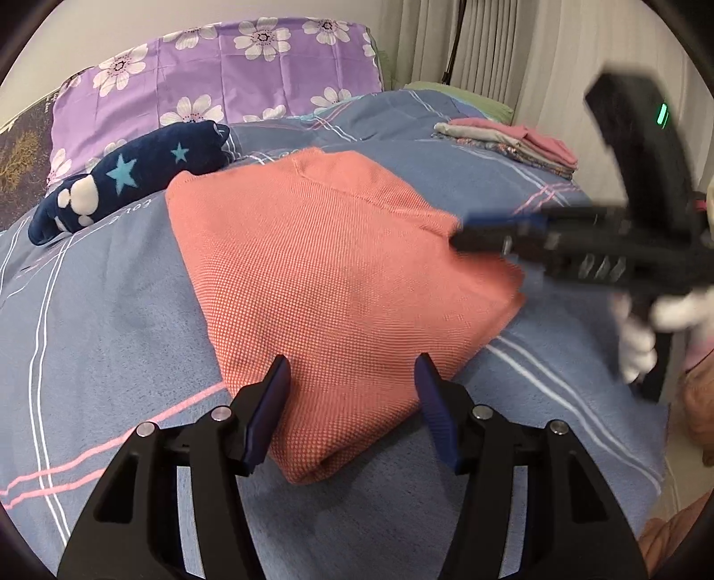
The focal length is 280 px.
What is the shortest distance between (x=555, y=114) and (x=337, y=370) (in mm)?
1212

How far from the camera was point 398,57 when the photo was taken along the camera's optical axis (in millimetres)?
1091

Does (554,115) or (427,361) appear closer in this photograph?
(427,361)

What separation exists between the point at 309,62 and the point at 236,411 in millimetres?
1246

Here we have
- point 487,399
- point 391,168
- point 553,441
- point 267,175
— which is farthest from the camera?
point 391,168

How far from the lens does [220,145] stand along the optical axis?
1.008ft

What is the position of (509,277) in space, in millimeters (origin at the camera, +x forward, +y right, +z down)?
(165, 105, -9)

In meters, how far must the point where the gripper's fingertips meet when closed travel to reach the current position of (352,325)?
0.02

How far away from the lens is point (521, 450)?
0.191 feet

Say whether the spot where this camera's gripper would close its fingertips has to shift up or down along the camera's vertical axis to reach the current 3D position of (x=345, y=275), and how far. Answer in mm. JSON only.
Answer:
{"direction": "up", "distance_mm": 43}

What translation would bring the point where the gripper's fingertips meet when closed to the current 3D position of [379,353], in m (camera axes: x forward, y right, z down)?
(0.002, 0.013, -0.004)

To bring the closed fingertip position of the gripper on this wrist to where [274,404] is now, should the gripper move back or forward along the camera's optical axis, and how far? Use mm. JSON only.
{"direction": "back", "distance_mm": 41}

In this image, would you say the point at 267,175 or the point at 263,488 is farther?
the point at 267,175

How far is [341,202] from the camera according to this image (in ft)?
0.68

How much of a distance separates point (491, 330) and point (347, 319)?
88mm

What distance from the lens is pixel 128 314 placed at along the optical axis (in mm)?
144

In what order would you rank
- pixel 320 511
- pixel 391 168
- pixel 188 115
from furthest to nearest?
pixel 188 115 → pixel 391 168 → pixel 320 511

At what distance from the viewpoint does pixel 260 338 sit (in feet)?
0.41

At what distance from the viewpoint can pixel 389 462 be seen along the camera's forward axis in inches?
4.06

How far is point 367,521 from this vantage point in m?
0.08

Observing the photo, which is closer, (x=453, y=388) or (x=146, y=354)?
(x=453, y=388)

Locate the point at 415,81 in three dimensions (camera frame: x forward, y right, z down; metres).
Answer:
(1.120, 0.328, -1.108)

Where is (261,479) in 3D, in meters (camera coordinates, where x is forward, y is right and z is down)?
(0.093, -0.040, 0.081)

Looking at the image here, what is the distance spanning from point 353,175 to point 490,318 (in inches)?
6.61

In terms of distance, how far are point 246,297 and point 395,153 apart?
31.5 cm

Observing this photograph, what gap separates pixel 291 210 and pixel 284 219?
1.3 centimetres

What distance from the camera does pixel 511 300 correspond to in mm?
164
